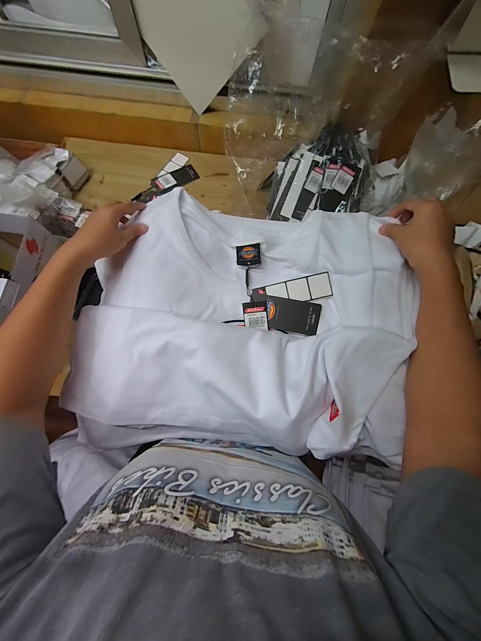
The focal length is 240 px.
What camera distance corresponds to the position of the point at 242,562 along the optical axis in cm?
17.2

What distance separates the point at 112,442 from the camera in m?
0.344

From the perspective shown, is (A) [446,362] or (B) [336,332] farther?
(B) [336,332]

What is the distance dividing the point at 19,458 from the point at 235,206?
1.835ft

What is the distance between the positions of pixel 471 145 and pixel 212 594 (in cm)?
64.3

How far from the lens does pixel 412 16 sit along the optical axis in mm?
352

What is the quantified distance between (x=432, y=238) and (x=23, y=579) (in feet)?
1.524

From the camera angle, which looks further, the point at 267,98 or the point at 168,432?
the point at 267,98

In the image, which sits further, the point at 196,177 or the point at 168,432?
the point at 196,177

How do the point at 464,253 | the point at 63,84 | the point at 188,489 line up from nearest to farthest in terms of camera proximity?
the point at 188,489 → the point at 464,253 → the point at 63,84

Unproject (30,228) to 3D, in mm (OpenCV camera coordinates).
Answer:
(-345, -151, 390)

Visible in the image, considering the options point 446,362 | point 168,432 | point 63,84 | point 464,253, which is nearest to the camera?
point 446,362

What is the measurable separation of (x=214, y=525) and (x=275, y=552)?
0.051 m

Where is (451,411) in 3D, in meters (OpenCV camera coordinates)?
(0.212, 0.092, 0.239)

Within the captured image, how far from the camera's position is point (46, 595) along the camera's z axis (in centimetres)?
14.4

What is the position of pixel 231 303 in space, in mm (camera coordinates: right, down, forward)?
(-14, -27, 372)

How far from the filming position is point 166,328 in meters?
0.321

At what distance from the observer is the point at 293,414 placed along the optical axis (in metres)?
0.288

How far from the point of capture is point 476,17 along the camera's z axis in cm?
32.1

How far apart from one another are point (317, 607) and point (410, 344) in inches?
10.26

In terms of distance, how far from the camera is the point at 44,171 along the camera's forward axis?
0.488m

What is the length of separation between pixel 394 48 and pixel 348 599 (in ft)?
2.250

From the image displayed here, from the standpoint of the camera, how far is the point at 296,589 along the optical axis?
163mm
